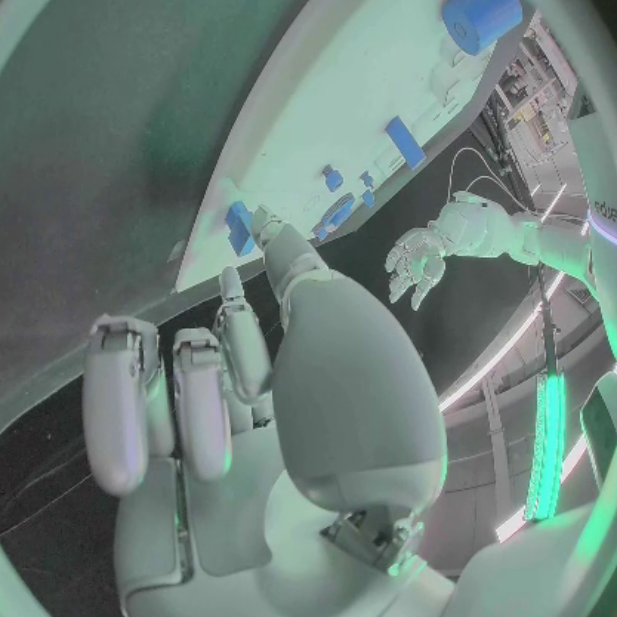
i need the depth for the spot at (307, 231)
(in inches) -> 12.1 in
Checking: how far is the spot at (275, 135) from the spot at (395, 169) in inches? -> 12.8 in
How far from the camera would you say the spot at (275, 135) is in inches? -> 3.0 in
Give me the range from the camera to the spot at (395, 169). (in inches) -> 12.3 in
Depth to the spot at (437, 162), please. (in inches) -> 23.7 in
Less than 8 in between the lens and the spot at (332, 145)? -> yes
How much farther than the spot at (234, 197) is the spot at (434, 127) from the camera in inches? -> 4.9 in
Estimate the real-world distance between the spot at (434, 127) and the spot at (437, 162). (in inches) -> 20.2 in
